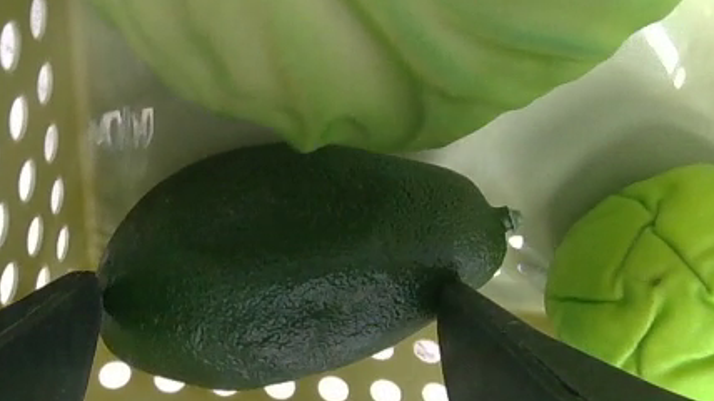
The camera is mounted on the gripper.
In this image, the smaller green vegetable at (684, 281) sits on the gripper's right.
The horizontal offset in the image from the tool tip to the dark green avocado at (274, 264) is 0.3 cm right.
